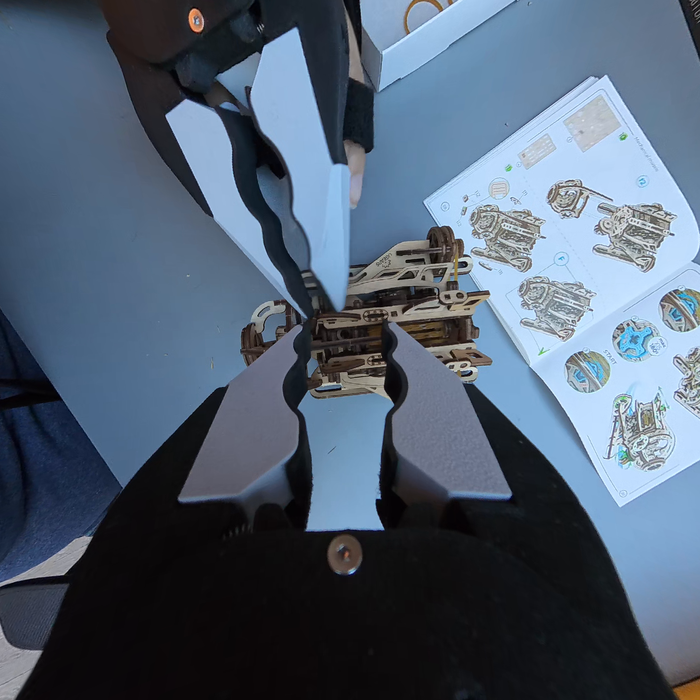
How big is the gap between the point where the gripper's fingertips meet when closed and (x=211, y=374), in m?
0.147

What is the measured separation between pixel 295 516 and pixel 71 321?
24.1 centimetres

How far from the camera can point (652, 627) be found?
26.9 centimetres

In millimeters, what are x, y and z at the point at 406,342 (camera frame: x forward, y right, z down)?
(115, 22, -3)

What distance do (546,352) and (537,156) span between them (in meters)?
0.145

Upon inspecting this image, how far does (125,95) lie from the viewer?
21.3 cm

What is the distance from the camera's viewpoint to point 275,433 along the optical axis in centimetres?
7.8

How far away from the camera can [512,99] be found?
21.1cm

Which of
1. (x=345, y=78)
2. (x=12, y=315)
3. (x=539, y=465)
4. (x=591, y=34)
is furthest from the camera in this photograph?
(x=12, y=315)

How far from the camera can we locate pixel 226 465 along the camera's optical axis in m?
0.069

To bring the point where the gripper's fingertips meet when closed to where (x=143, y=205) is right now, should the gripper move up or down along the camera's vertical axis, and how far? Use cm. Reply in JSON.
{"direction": "up", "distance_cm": 9.7}

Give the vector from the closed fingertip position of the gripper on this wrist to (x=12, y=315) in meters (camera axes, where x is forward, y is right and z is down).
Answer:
(0.083, -0.270, -0.015)

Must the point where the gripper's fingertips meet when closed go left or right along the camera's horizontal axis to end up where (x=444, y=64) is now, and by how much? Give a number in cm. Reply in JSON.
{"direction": "right", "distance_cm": 6.8}

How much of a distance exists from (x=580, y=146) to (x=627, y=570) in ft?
1.168

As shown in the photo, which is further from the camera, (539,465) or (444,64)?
(444,64)

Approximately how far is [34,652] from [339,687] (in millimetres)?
1956

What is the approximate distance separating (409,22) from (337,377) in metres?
0.250

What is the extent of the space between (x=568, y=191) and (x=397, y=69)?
14.8 cm

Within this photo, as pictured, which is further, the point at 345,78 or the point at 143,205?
the point at 143,205

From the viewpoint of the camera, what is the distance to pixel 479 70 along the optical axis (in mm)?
208

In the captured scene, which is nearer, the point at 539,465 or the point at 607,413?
the point at 539,465

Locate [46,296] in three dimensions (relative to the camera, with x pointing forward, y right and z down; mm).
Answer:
(234, -241, -42)

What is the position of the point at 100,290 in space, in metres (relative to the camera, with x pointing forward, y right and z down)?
(0.233, -0.198, -0.047)

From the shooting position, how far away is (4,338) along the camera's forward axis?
23.6 centimetres

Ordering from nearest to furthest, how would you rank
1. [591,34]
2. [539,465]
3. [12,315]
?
[539,465]
[591,34]
[12,315]

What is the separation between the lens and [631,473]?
0.814 ft

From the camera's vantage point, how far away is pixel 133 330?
237mm
